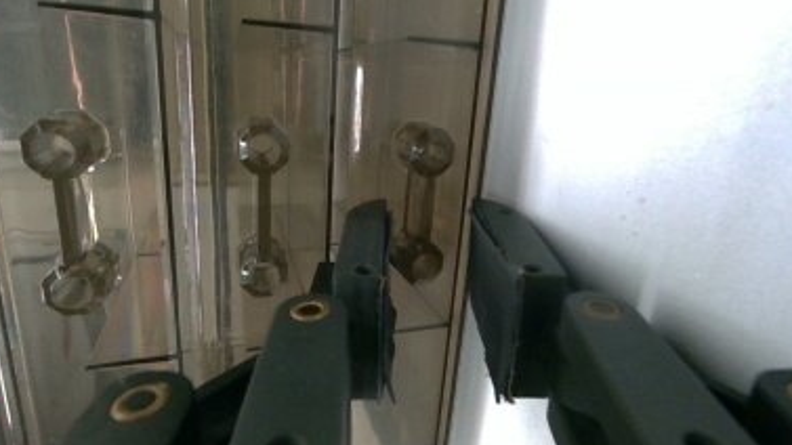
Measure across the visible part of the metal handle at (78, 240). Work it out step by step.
Physical span: about 3.4 cm
Opposite edges: (60, 112), (89, 311)
Span in the image = sqrt((89 - 60)^2 + (311 - 112)^2) = 201 px
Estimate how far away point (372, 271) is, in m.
0.07
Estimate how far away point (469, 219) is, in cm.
9.7
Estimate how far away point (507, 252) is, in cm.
7.4
